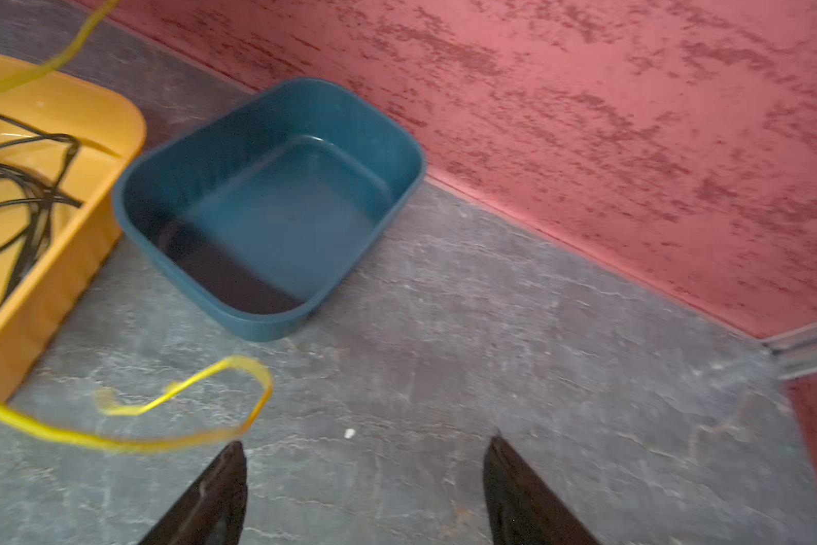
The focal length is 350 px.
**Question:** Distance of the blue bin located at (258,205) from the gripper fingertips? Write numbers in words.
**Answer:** twenty-eight centimetres

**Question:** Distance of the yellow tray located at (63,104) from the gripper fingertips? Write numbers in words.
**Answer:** thirty-five centimetres

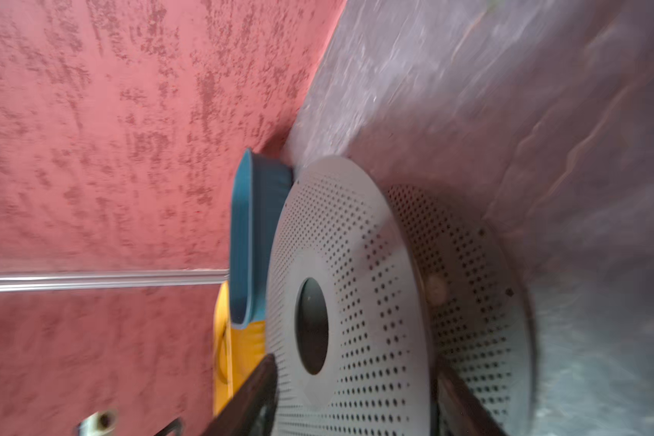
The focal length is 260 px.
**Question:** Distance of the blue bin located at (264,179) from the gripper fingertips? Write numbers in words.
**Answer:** thirty-one centimetres

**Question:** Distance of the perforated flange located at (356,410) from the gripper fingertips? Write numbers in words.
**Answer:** three centimetres

